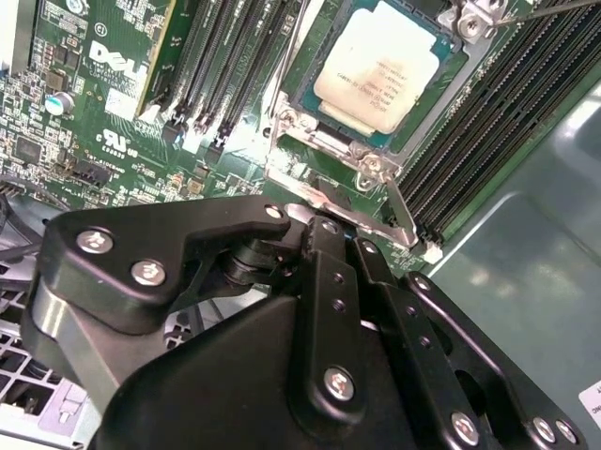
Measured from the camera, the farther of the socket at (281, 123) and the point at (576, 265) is the socket at (281, 123).
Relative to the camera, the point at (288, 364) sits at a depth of 7.3 cm.
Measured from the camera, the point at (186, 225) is 9.1 cm away.
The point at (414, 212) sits 20.2 cm from the camera.
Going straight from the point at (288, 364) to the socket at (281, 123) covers 12.7 cm.
